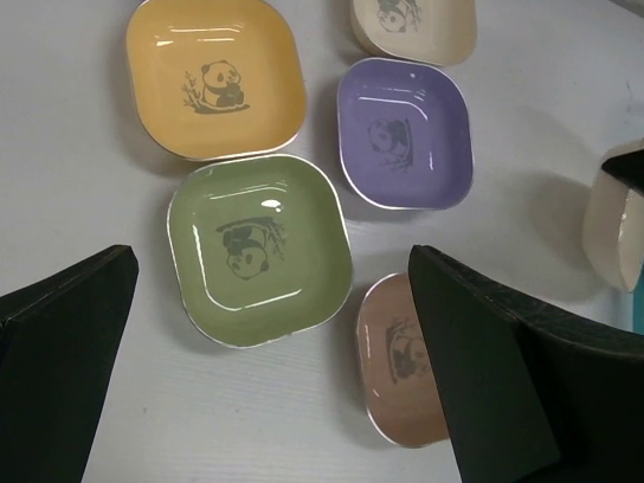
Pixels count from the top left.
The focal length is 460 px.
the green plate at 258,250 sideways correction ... left 1.9 centimeters
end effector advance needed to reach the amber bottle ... not in this picture
